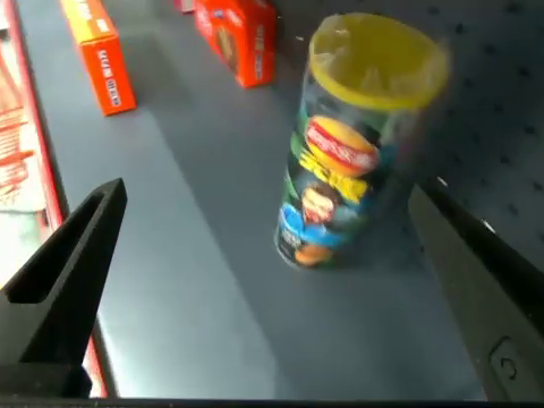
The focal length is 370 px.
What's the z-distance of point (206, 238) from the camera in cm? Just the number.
36.1
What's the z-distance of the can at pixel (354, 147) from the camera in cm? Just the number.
20.9
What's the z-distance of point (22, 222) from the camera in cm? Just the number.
132.8
